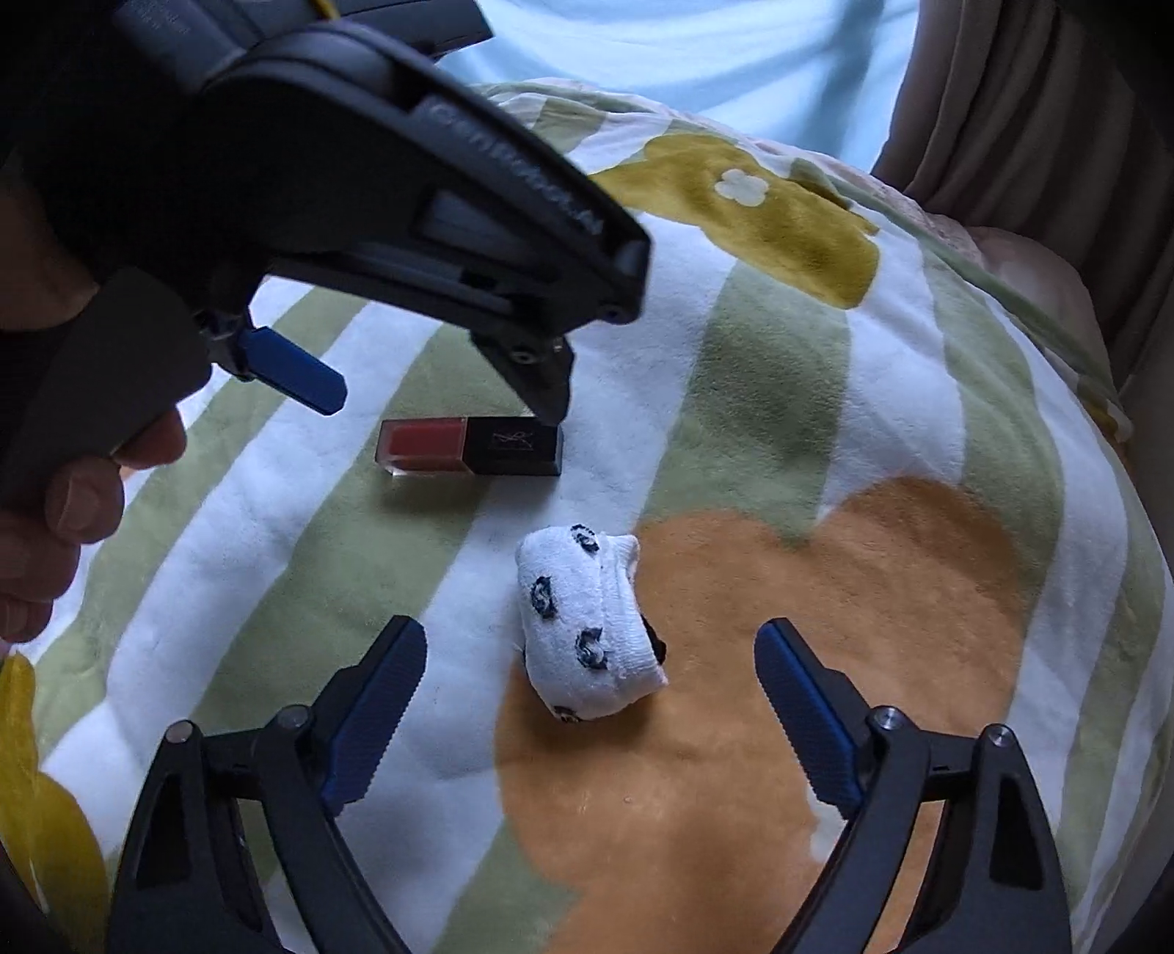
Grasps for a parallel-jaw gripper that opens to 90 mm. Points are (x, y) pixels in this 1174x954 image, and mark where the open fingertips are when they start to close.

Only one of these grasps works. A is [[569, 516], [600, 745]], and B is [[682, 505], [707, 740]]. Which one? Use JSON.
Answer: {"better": "A", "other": "misses"}

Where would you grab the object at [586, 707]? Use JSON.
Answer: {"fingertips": [[503, 640], [677, 606]]}

